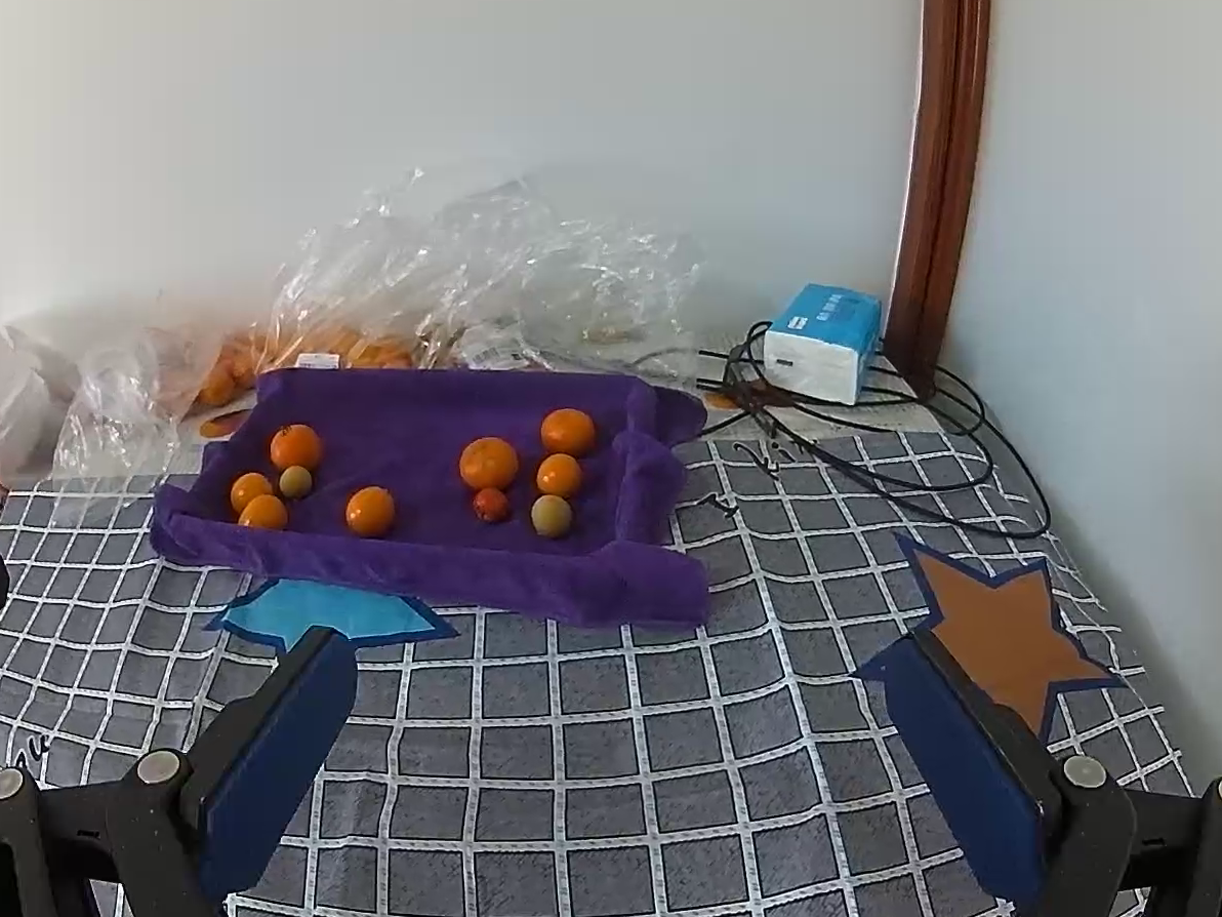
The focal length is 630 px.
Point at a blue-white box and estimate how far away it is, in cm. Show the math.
Pixel: (822, 341)
Edges: (771, 325), (872, 355)
Size in the image = sqrt((872 - 771)**2 + (355 - 325)**2) = 105 px
Physical size ~ 9.4 cm
Distance = focal length * physical size / size in the image = 630 * 9.4 / 105 = 56.4 cm
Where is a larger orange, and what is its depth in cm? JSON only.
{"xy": [486, 461], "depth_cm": 43.4}
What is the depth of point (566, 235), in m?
0.54
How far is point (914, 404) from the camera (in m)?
0.56
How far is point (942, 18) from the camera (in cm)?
46.1
